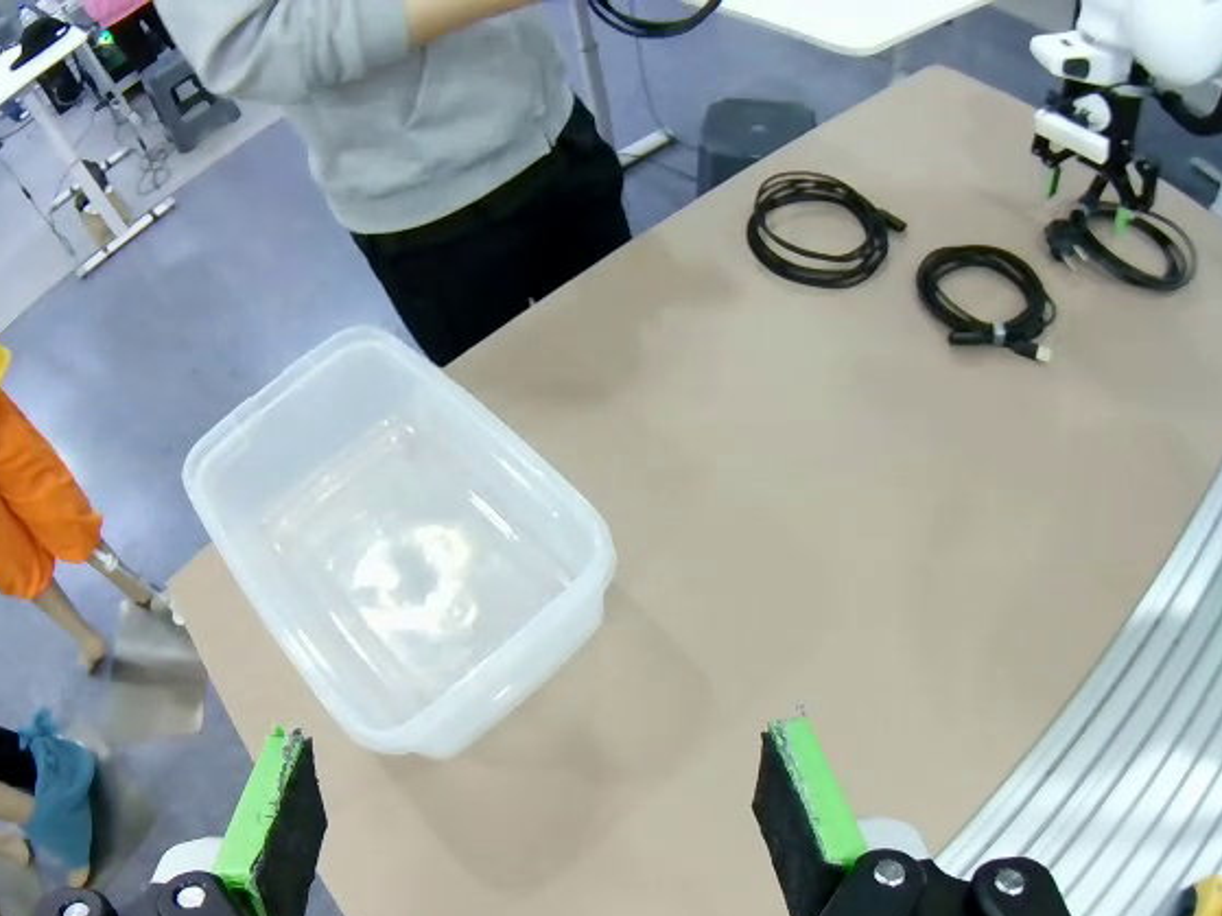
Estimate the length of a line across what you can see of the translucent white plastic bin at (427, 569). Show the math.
True size: about 21.3 cm
Opposite edges: (276, 638), (521, 441)
Size in the image = sqrt((521 - 276)^2 + (638 - 441)^2) = 314 px
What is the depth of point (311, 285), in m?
2.369
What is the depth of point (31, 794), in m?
1.496
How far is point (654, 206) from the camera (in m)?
2.152
